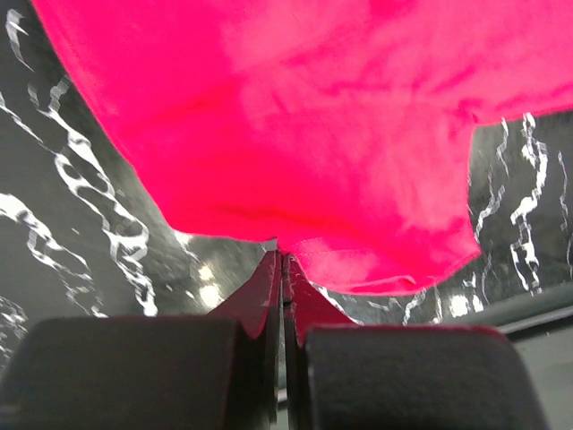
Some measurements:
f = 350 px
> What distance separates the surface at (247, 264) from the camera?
24.6 cm.
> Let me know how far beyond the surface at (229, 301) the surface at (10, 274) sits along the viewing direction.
13.4 cm.
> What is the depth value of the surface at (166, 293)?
24.5 cm.
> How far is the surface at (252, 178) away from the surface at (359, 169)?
7.1 cm.
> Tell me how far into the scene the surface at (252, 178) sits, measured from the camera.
22.1 cm.
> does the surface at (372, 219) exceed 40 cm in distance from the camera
No.
